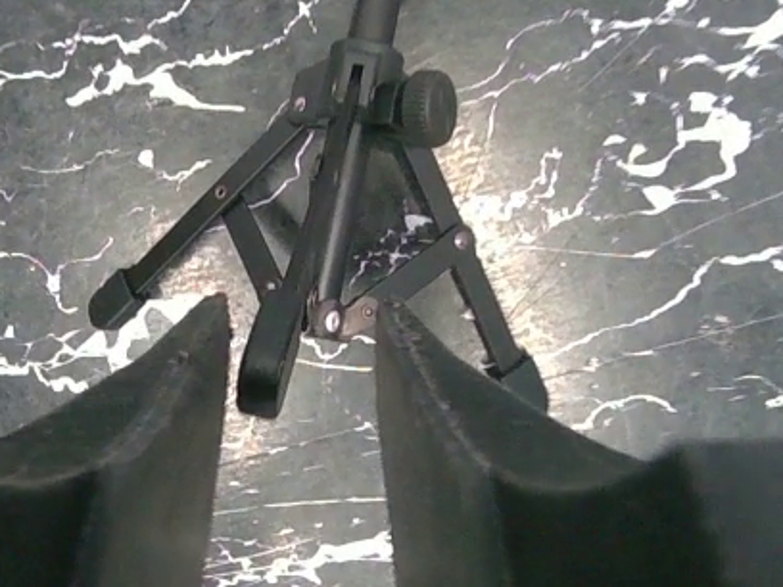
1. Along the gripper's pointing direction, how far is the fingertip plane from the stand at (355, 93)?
About 87 millimetres along the axis.
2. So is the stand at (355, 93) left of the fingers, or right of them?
Confirmed: right.
